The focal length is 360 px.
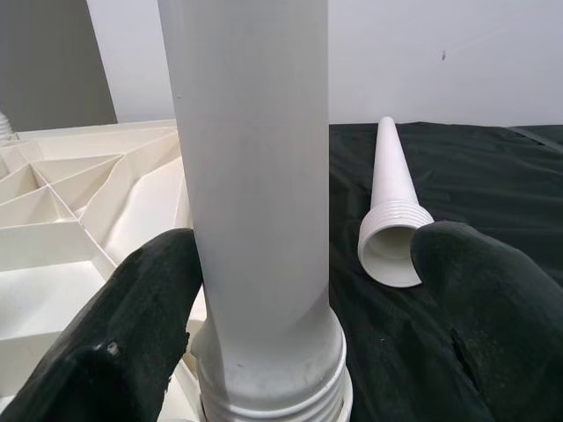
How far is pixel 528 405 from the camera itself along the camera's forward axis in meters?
0.06

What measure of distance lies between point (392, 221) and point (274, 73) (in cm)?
16.4

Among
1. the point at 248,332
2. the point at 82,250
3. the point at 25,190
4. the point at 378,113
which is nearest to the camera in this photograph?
the point at 248,332

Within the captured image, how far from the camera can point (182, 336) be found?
0.08 m

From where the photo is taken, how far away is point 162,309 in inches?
2.67

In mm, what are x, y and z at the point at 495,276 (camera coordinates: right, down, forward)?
(41, 13, 68)

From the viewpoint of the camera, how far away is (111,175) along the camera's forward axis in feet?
1.22

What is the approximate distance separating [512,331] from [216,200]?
6.2 centimetres

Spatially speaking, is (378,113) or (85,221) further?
(378,113)

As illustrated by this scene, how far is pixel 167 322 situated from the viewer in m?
0.07

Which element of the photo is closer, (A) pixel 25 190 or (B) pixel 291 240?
(B) pixel 291 240

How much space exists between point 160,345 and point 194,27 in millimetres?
60

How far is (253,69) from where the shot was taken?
67mm

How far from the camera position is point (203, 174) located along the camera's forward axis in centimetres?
7.7

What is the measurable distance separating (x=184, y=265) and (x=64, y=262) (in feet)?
0.75

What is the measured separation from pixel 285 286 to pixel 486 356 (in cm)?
4.3

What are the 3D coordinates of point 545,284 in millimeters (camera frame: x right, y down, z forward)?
(47, 14, 63)

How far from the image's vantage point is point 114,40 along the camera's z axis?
1.853ft

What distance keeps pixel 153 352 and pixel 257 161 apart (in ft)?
0.14

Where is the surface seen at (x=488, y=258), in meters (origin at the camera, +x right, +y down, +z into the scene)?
(0.041, 0.010, 0.071)

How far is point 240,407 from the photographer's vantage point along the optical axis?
0.09 meters

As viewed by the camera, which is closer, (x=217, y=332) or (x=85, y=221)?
(x=217, y=332)

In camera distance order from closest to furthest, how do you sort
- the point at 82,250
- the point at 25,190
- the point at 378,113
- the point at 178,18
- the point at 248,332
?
the point at 178,18 → the point at 248,332 → the point at 82,250 → the point at 25,190 → the point at 378,113
